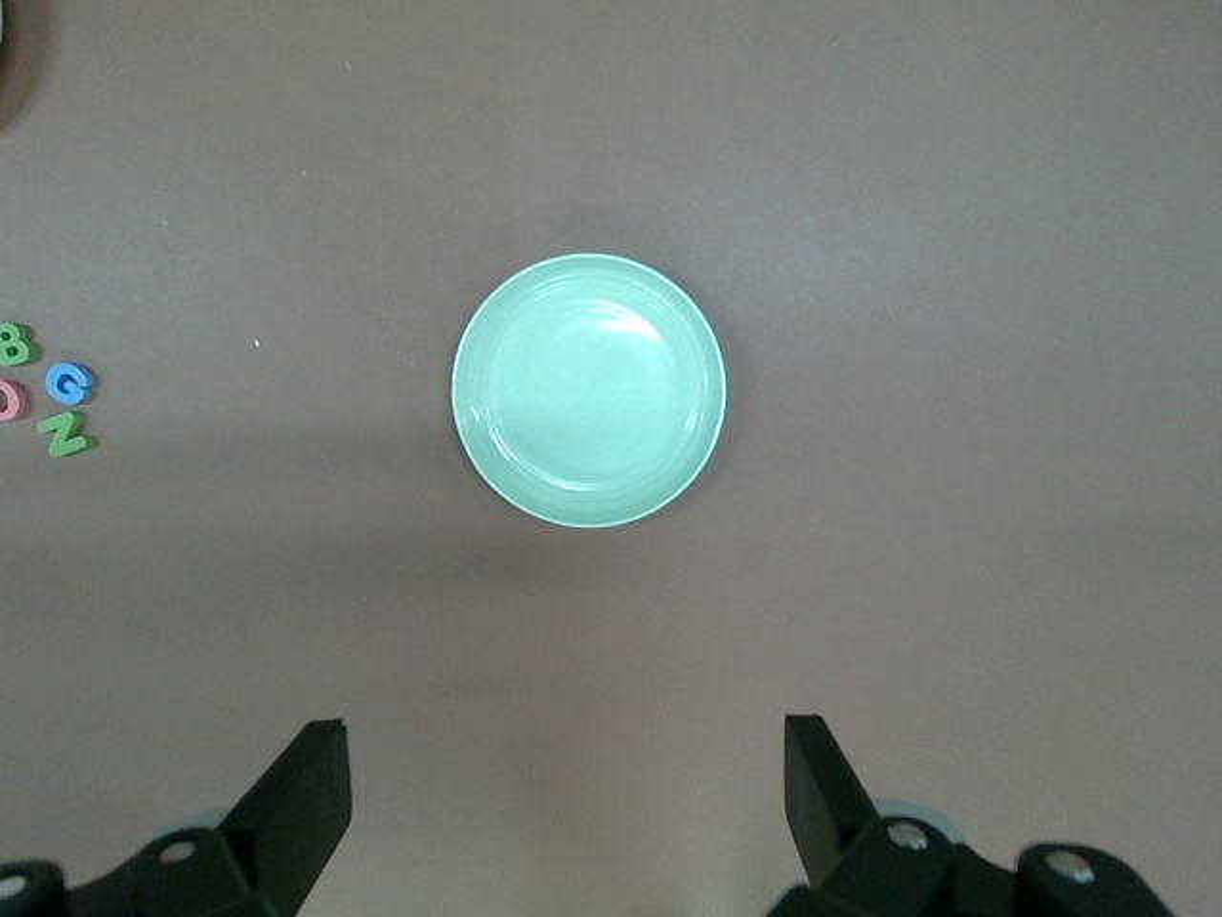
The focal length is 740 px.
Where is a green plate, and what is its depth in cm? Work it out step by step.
Location: (589, 390)
Edge pixels: (451, 391), (726, 391)
Apparent span = 726 - 451 = 275 px
Real span ≈ 19.8 cm
Depth = focal length · real span / apparent span = 740 · 19.8 / 275 = 53.3 cm
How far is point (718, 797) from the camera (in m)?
0.609
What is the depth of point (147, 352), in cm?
55.9
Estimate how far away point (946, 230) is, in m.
0.527
